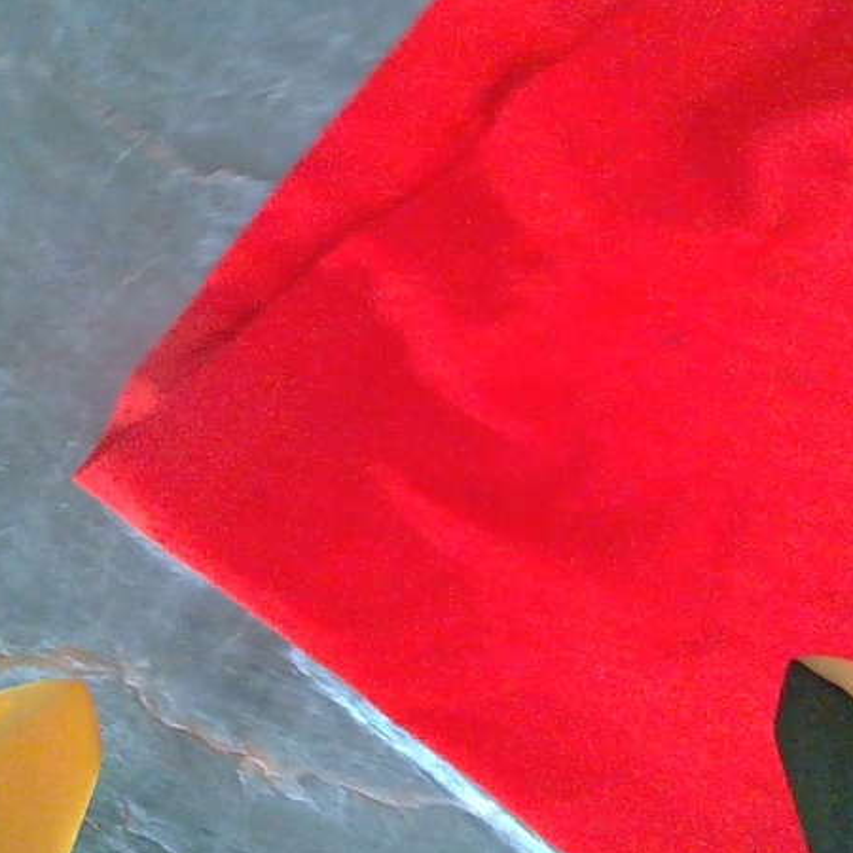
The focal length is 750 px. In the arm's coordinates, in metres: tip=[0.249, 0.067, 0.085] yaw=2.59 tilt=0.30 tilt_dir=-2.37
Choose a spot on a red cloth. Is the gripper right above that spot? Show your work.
Red cloth: at (605, 391)
Going straight down, the gripper lands at: (413, 528)
Error right in the image ~ 0.042 m
Error up in the image ~ 0.029 m
Image right, in the arm's axes = (cos(yaw), sin(yaw)) = (cos(2.59), sin(2.59)) = (-0.852, 0.524)
Image up, in the arm's axes = (-sin(yaw), cos(yaw)) = (-0.524, -0.852)
Move = error right * image right + error up * image up = 0.042 * (-0.852, 0.524) + 0.029 * (-0.524, -0.852) = (-0.051, -0.003) m
Target = tip + move = (0.249, 0.067) + (-0.051, -0.003) = (0.198, 0.064) m
Distance to move = sqrt((-0.051)**2 + (-0.003)**2) = 0.051 m
Lined up (within 0.02 m)? 0.051 >= 0.02, so no
